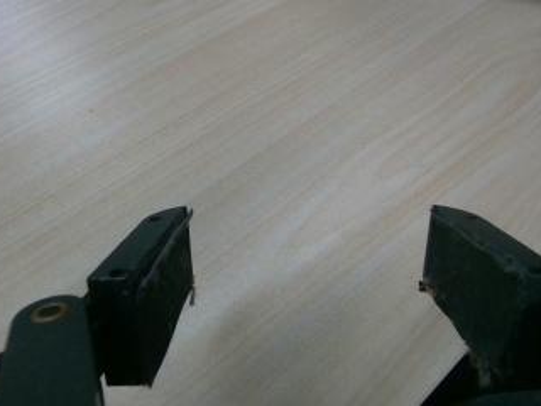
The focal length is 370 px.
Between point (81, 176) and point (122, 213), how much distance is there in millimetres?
29

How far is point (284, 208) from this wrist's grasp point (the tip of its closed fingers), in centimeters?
3.9

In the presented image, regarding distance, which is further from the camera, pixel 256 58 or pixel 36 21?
pixel 36 21

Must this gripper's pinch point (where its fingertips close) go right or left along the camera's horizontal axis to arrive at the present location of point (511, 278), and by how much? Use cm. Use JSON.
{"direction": "right", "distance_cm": 3.2}

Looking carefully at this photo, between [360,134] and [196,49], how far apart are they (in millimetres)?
104

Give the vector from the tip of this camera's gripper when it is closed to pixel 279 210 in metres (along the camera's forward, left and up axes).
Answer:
(0.038, 0.009, 0.004)

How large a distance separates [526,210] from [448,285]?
0.087 meters

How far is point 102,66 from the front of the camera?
0.654 ft

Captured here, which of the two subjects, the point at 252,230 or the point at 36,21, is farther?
the point at 36,21

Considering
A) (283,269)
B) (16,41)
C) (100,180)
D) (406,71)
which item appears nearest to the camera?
(283,269)

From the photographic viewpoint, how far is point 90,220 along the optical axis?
15.2 cm

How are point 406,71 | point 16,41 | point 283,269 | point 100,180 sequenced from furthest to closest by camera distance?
point 16,41 > point 406,71 > point 100,180 > point 283,269

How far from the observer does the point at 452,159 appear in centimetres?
16.0

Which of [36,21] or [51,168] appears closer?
[51,168]

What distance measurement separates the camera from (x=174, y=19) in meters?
0.218

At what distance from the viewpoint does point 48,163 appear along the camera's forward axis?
16.8 cm

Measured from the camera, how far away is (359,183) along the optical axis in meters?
0.156

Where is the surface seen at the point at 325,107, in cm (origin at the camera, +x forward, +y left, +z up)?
(17.9, -2.7, 4.7)

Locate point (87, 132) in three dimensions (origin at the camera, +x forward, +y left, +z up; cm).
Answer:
(17.6, 8.7, 3.3)

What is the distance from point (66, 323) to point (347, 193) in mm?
116

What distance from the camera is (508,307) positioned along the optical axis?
68 millimetres

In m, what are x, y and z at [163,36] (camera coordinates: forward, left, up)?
(0.211, 0.061, 0.095)

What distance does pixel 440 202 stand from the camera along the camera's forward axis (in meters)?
0.150

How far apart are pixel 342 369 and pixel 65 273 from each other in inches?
4.25

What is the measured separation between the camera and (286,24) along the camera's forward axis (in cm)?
21.2

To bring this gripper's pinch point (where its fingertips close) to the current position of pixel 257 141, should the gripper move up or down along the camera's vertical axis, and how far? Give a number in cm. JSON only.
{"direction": "up", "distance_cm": 3.6}

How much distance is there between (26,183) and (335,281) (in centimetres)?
13.9
